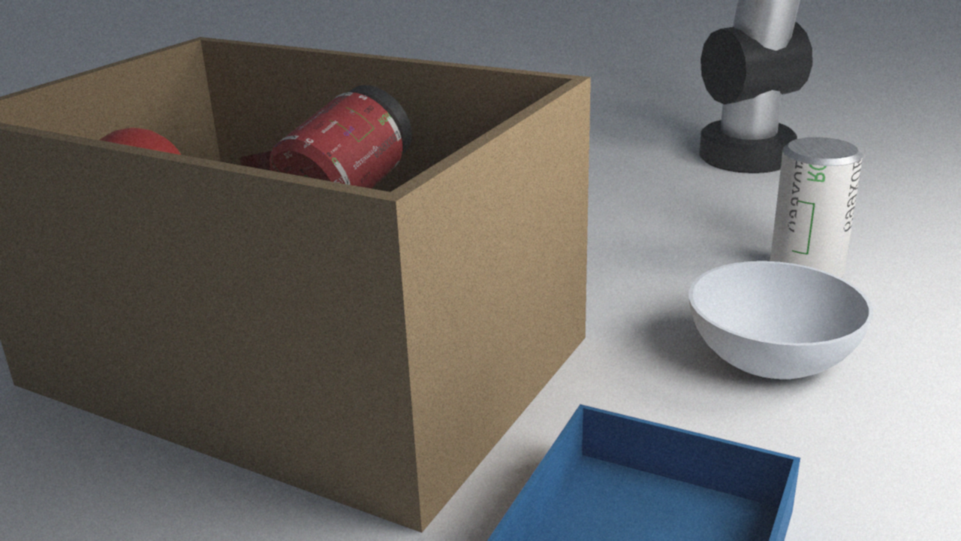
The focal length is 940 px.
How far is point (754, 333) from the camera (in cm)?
76.8
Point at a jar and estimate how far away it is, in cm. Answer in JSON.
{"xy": [347, 140], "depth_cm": 66.3}
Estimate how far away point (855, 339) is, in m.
0.675
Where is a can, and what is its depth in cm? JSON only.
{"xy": [816, 203], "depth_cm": 80.9}
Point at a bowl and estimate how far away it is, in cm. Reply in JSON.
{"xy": [778, 317], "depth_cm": 77.6}
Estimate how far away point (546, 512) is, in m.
0.586
